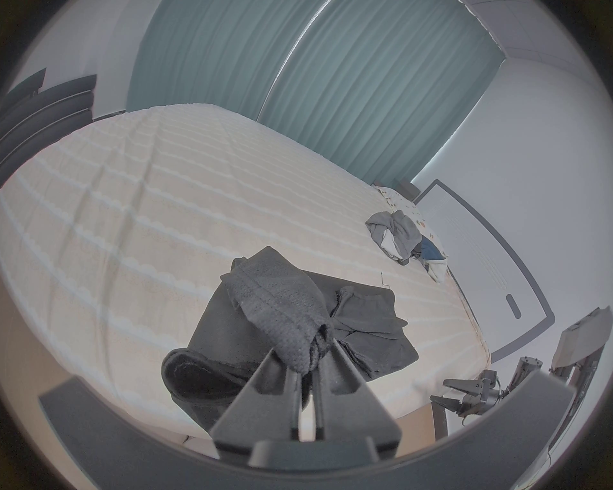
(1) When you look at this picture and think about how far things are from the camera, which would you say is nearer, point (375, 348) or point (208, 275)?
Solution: Point (208, 275) is the nearer one.
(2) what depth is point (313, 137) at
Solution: The depth is 138.3 centimetres.
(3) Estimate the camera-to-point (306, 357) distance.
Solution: Around 6.2 centimetres.
